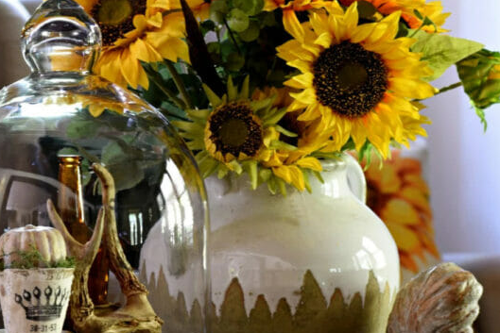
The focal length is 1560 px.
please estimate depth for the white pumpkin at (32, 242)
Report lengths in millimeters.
Maybe 1151 millimeters.
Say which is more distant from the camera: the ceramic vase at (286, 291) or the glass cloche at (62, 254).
The ceramic vase, I'd say.
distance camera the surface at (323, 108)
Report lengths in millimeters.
Approximately 1325 millimeters.
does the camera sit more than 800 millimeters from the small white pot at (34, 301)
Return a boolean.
True
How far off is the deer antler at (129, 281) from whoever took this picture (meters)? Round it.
Its depth is about 1.23 meters.
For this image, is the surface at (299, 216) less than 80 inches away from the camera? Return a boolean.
True
